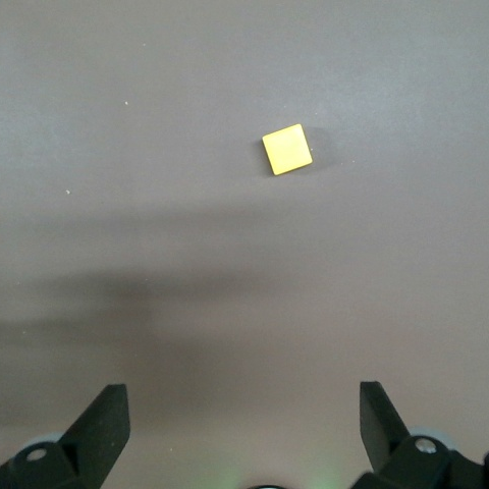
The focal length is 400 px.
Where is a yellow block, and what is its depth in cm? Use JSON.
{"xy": [286, 148], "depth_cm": 49.1}
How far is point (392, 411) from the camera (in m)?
0.125
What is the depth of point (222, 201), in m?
0.549
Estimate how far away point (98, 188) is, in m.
0.551
